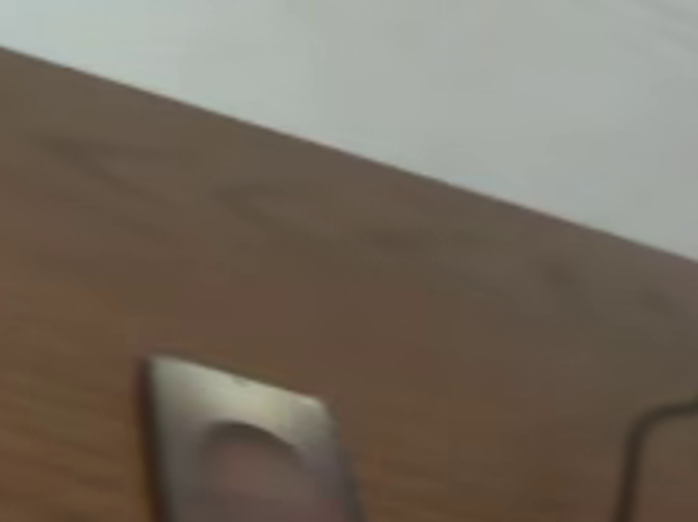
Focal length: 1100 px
**If I'm looking through this camera, how far away is the spot at (220,28)? [centimetres] Digits only.**
63.7

**How far is the spot at (359,351) from where the picture was taken? [centimetres] Digits only.**
50.5

**Would you say the spot at (109,422) or the spot at (440,415) is farther from the camera?**
spot at (440,415)

**How much farther from the viewer is the spot at (456,109) than the spot at (15,58)? [centimetres] Digits only.**
16.2

**What's the range from the camera to the spot at (372,261)? [centimetres] Digits only.**
58.8

**What is the direct line distance between the spot at (359,351) and the spot at (220,28)? [centimetres] Digits only.**
23.3

